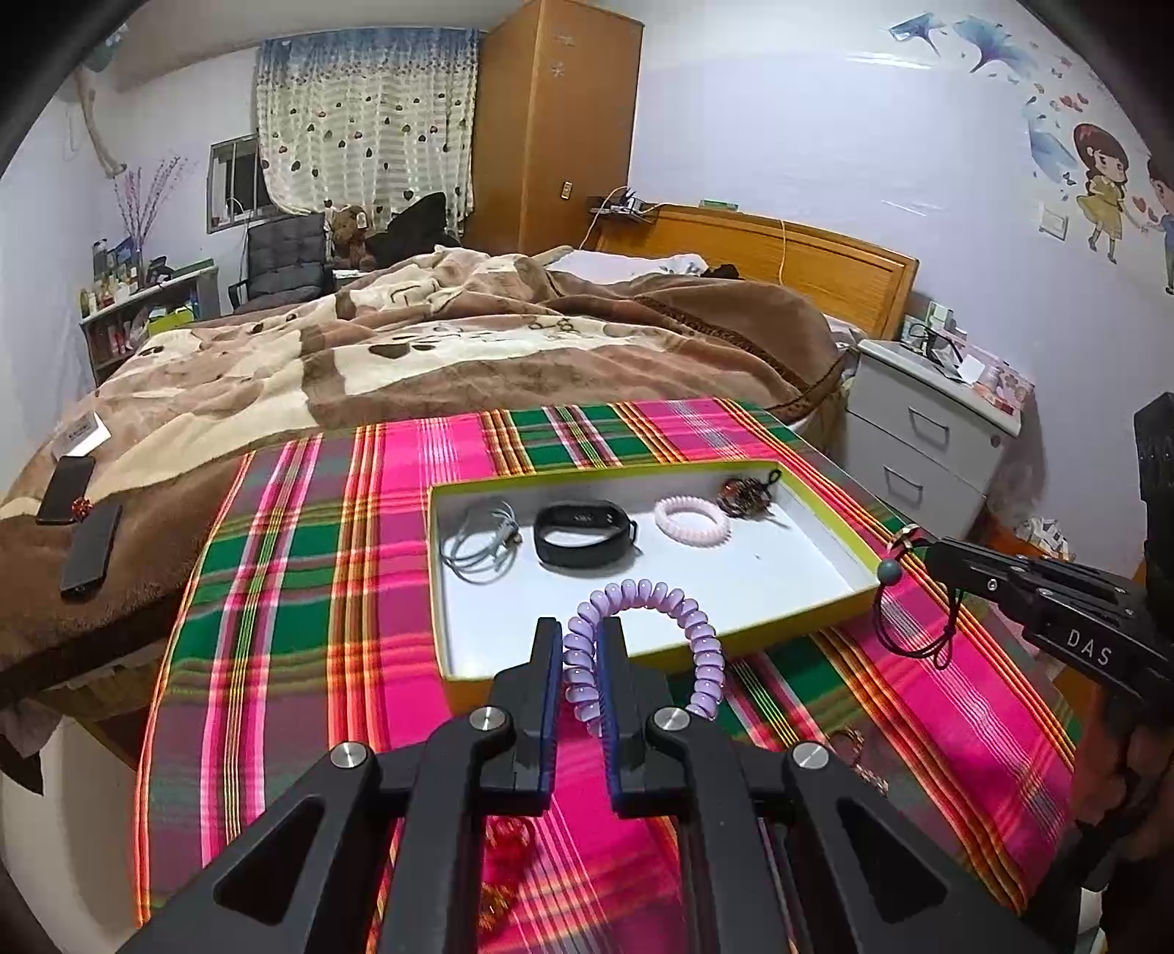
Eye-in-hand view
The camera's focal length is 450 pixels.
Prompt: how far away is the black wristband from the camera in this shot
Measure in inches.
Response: 12.1 inches.

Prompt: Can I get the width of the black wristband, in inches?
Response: Roughly 2.7 inches.

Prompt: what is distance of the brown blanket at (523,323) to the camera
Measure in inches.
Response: The brown blanket sits about 38.7 inches away.

